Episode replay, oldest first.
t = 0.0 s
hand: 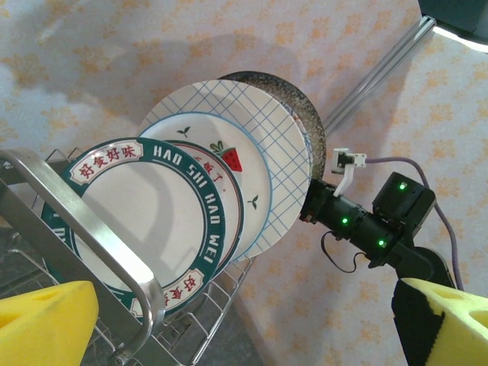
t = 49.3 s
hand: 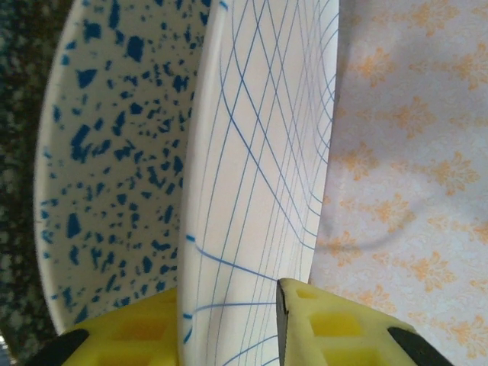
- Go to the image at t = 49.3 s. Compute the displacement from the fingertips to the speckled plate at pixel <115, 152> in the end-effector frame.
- You'd move 1.5 inches left, 1.6 inches up and 0.6 inches forward.
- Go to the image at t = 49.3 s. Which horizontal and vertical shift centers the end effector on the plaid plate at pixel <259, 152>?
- Translate 0.2 inches right and 1.3 inches up.
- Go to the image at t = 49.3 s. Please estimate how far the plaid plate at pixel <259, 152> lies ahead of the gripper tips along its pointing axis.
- 1.4 inches forward.
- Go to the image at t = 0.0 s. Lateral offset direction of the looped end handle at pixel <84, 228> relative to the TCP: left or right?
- For the looped end handle at pixel <84, 228>, it's left.
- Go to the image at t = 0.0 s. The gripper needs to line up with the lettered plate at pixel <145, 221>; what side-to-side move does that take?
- 4.0 inches left to line up with the lettered plate at pixel <145, 221>.
